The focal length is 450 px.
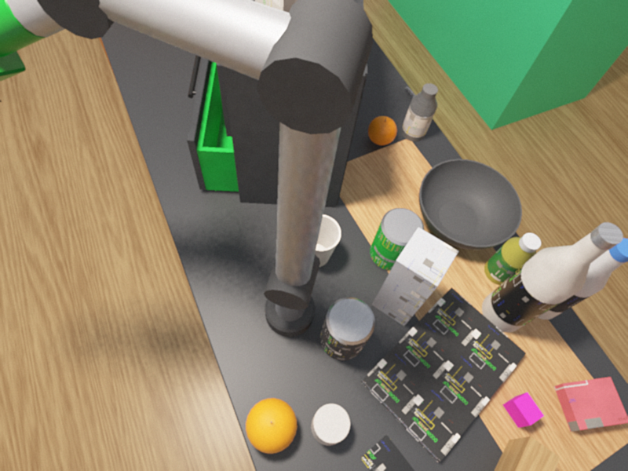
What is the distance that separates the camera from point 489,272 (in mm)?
838

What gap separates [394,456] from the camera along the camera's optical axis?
2.273 ft

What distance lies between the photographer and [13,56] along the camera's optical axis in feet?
1.494

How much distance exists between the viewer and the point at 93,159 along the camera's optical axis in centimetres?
164.6

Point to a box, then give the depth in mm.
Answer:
(590, 403), 725 mm

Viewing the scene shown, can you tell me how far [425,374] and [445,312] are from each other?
117 millimetres

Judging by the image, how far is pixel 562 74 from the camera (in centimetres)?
172.0

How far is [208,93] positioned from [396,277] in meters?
0.486

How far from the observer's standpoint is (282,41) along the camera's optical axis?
0.285 meters

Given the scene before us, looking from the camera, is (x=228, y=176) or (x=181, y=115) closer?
(x=228, y=176)

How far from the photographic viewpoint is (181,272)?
1465mm

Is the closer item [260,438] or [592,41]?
[260,438]

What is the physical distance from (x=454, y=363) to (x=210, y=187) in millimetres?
546

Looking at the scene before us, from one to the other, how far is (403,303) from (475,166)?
0.349m

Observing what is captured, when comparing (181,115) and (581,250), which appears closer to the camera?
(581,250)

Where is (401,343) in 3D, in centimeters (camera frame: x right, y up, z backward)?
(14.7, -18.2, -76.1)

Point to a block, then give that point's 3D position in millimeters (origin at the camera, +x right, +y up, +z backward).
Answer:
(523, 410), at (325, -271, -702)

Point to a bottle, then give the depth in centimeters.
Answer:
[547, 279], 63.6 centimeters

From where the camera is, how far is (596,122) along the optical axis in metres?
1.931

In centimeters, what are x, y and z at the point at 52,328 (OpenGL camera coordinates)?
(-78.3, -27.8, -135.0)

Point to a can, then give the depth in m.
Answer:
[346,328], 0.670 m
